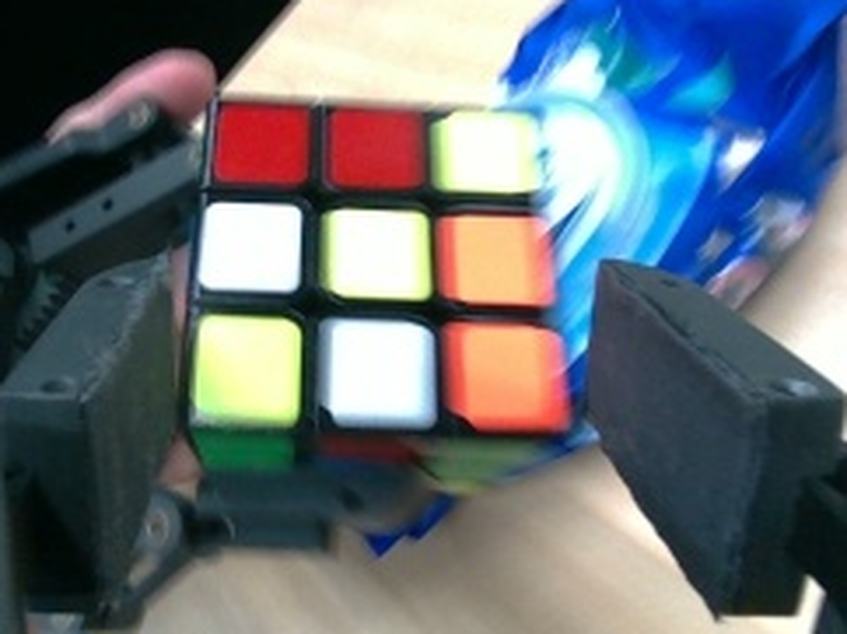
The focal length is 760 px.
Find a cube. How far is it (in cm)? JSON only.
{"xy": [376, 288], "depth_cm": 12.0}
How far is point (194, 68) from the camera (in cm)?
18.5
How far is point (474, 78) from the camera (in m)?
0.351
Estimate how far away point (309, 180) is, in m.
0.128
